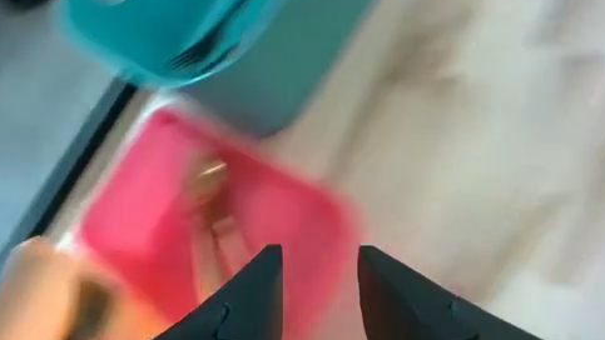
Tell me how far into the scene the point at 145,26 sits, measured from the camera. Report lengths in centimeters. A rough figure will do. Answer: 37 cm
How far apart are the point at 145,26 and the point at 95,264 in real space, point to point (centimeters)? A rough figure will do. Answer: 22 cm
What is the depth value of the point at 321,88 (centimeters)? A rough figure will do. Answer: 35 cm
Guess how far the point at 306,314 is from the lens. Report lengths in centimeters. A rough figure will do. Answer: 29 cm
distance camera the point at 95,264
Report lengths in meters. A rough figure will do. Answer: 0.28 m
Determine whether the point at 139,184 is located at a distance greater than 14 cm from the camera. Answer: Yes
